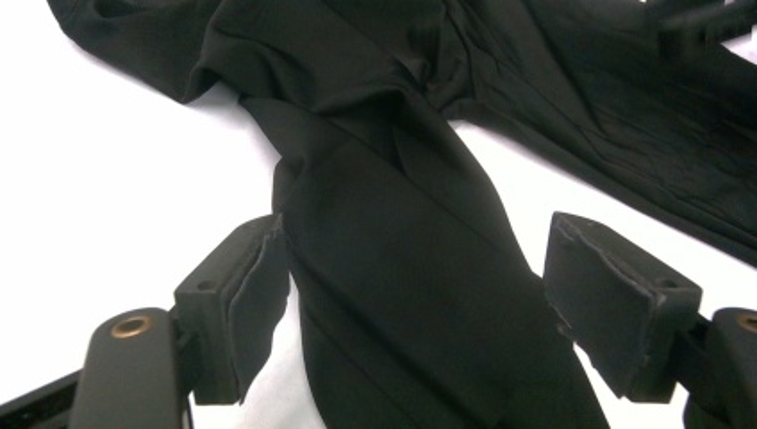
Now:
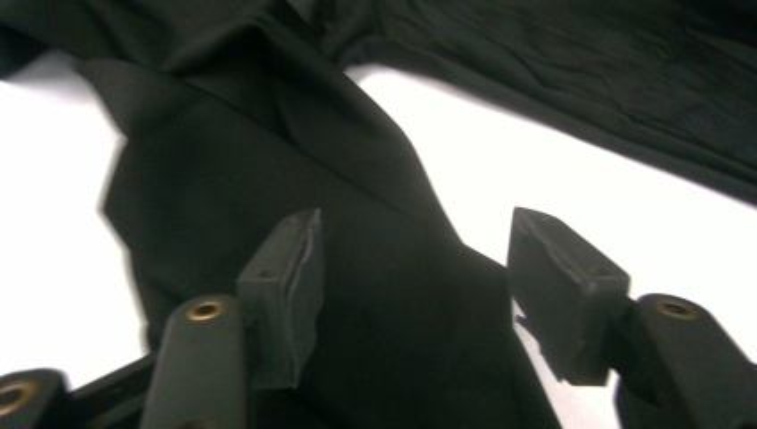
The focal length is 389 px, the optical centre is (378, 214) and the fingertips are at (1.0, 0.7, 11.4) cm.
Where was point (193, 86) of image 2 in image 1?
[339, 128]
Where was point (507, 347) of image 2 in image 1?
[562, 360]
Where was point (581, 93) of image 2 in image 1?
[630, 168]
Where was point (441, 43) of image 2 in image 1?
[522, 112]
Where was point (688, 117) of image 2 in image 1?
[722, 197]
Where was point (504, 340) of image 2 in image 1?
[556, 352]
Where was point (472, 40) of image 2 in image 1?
[544, 112]
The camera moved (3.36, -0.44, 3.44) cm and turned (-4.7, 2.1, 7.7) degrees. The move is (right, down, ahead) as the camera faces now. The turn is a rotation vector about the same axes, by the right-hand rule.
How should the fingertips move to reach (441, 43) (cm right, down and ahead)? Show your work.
In image 1: (522, 112)
Lens distortion: small
With the camera's turn undone = (522, 112) rotated by (4.7, -2.1, -7.7) degrees = (492, 61)
Disparity in x = 492 - 441 = 51 px
Pixels from centre = 492 - 378 = 114 px
Depth = (focal length * move right - pixels from centre * move ahead) / disparity = (389 * 3.36 - 114 * 3.44) / 51 = (1307.04 - 392.16) / 51 = 914.88 / 51 = 17.9 cm
Right of the camera = (x - centre x) * depth / focal length = (441 - 378) * 17.9 / 389 = 2.9 cm
Down from the camera = (y - centre y) * depth / focal length = (43 - 214) * 17.9 / 389 = -7.9 cm
From the fingertips = (right, down, depth) - fingertips = (2.9, -7.9, 17.9) - (1.0, 0.7, 11.4) = (1.9, -8.6, 6.5) cm
Between the fingers? no
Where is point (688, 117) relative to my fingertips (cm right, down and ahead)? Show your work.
In image 1: (722, 197)
Lens distortion: small, but there's too little parallax to triangulate reliably
Estimated depth ≈ 18.6 cm
Right of the camera ≈ 15.0 cm
Down from the camera ≈ -4.7 cm
From the fingertips = (right, down, depth) - fingertips = (15.0, -4.7, 18.6) - (1.0, 0.7, 11.4) = (14.0, -5.4, 7.2) cm
Between the fingers? no
